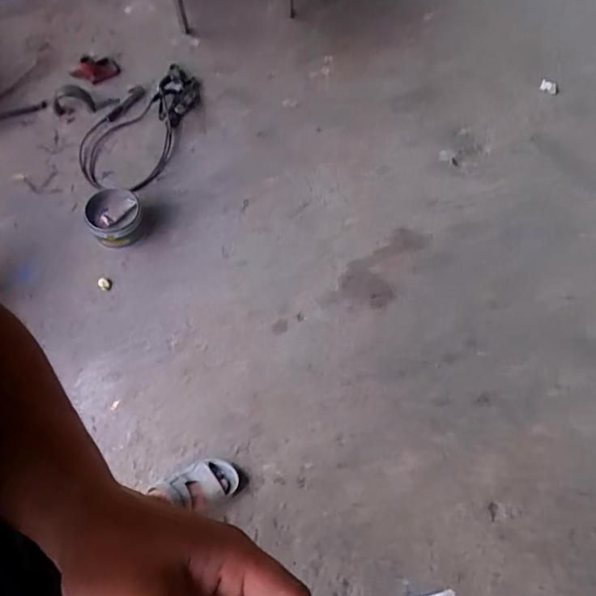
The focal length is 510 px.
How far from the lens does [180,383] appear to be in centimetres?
131.0

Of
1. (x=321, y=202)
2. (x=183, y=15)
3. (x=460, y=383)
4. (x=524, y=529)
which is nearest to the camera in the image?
(x=524, y=529)

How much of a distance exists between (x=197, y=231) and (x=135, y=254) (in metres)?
0.18

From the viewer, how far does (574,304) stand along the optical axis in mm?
1415

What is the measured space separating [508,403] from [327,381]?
44.9 centimetres

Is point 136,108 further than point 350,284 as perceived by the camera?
Yes

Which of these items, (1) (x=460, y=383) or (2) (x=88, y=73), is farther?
(2) (x=88, y=73)

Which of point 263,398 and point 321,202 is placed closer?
point 263,398

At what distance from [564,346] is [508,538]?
0.51 metres

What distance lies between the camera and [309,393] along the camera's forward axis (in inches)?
50.30

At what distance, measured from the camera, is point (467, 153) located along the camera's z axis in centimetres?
154.6

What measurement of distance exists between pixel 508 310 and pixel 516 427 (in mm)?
313

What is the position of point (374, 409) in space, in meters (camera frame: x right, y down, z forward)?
(0.188, 0.274, 1.265)

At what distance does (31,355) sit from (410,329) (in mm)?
1083

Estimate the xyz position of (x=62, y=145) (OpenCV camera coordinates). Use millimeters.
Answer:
(-743, -482, 1623)

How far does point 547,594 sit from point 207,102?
60.73 inches

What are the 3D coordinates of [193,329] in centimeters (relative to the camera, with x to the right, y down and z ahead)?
(-27.3, 8.1, 134.1)

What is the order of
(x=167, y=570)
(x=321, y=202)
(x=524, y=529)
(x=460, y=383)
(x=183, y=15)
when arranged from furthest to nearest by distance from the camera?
(x=183, y=15)
(x=321, y=202)
(x=460, y=383)
(x=524, y=529)
(x=167, y=570)

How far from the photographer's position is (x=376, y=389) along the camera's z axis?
1279 millimetres

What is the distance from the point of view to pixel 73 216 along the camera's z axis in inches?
59.77

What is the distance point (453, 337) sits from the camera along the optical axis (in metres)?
1.32

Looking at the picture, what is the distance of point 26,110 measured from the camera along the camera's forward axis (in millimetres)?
1679

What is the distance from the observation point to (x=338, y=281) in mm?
1402
